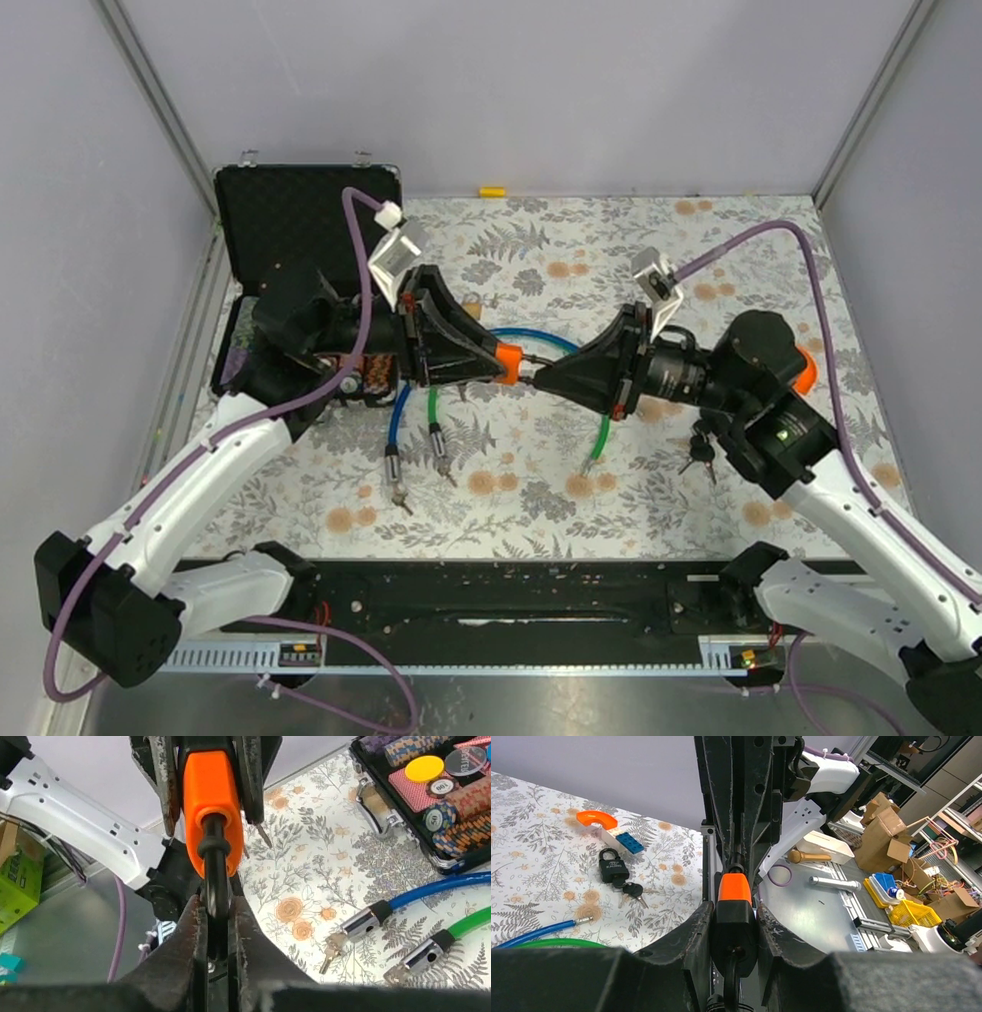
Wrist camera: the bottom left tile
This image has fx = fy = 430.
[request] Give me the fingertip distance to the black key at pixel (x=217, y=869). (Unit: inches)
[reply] 1.0 inches
